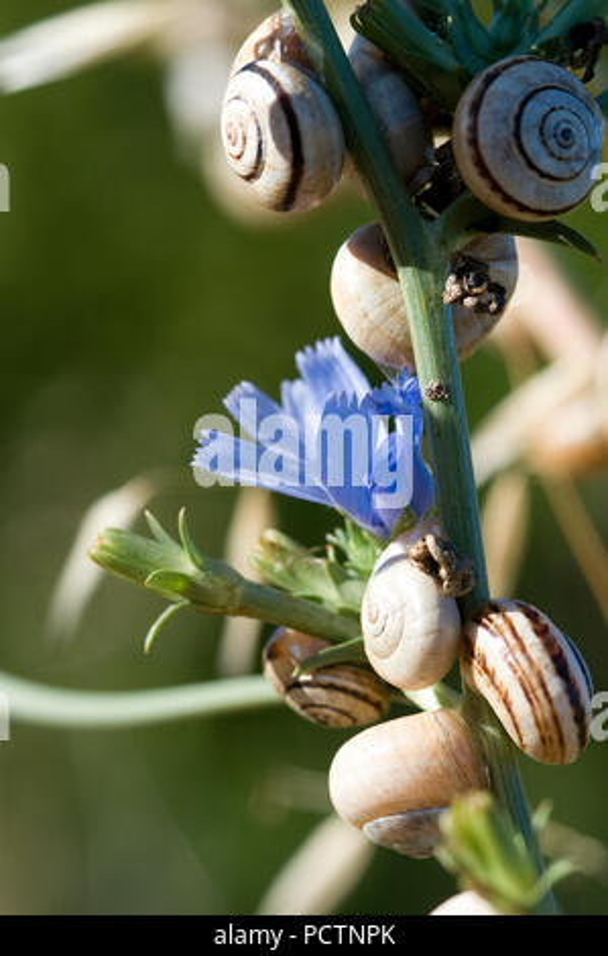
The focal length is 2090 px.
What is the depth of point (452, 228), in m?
0.166
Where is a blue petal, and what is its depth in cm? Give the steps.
Location: (255, 466)
Endpoints: (200, 446), (328, 499)
Apparent size = sqrt((328 - 200)^2 + (499 - 446)^2) = 139 px
Real size ≈ 1.1 cm
Depth = focal length * real size / apparent size = 2090 * 1.1 / 139 = 16.5 cm
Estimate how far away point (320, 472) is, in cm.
17.0
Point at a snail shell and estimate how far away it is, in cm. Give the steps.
Location: (385, 300)
Endpoints: (334, 302), (513, 287)
Apparent size = sqrt((513 - 334)^2 + (302 - 287)^2) = 180 px
Real size ≈ 1.5 cm
Depth = focal length * real size / apparent size = 2090 * 1.5 / 180 = 17.4 cm
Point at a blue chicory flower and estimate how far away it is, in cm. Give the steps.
Location: (328, 440)
Endpoints: (202, 420), (421, 456)
Apparent size = sqrt((421 - 202)^2 + (456 - 420)^2) = 222 px
Real size ≈ 1.8 cm
Depth = focal length * real size / apparent size = 2090 * 1.8 / 222 = 16.9 cm
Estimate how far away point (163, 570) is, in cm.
16.6
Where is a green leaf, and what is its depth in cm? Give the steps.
Location: (491, 220)
Endpoints: (440, 218), (594, 247)
Apparent size = sqrt((594 - 440)^2 + (247 - 218)^2) = 157 px
Real size ≈ 1.2 cm
Depth = focal length * real size / apparent size = 2090 * 1.2 / 157 = 16.0 cm
